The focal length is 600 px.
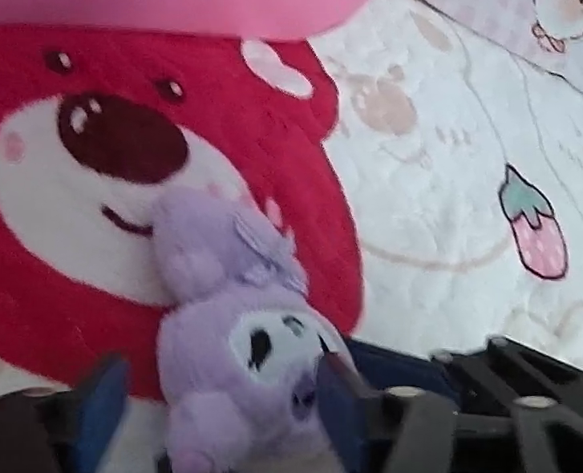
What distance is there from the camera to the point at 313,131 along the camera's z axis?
294 millimetres

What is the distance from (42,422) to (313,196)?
0.198 metres

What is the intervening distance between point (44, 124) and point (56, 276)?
6.0cm

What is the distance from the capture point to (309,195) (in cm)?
27.4

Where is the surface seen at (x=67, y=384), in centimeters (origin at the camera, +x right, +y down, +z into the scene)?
(-6.9, 4.7, 17.7)

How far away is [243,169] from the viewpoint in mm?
257

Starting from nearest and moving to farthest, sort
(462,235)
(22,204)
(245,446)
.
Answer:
(245,446) < (22,204) < (462,235)

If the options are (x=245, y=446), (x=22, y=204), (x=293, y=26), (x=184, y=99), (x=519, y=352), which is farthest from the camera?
(x=293, y=26)

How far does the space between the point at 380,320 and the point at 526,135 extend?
224mm

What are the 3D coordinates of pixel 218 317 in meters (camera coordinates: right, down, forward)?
(-0.021, 0.024, 0.177)

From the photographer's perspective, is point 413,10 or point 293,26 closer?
point 293,26

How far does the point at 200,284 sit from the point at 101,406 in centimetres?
8.6

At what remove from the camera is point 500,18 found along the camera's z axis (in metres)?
0.426

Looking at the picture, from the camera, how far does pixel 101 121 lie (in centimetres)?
22.4

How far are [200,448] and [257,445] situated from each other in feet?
0.060

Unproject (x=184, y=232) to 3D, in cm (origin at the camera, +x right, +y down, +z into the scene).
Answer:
(-3.5, -0.1, 19.8)

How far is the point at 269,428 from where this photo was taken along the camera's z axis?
16.7 cm

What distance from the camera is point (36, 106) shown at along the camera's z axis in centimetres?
21.0

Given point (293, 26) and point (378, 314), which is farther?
point (293, 26)

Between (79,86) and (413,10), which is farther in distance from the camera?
(413,10)

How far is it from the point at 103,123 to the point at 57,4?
54 millimetres

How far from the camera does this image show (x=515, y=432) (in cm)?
9.0

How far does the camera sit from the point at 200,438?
15.8 cm
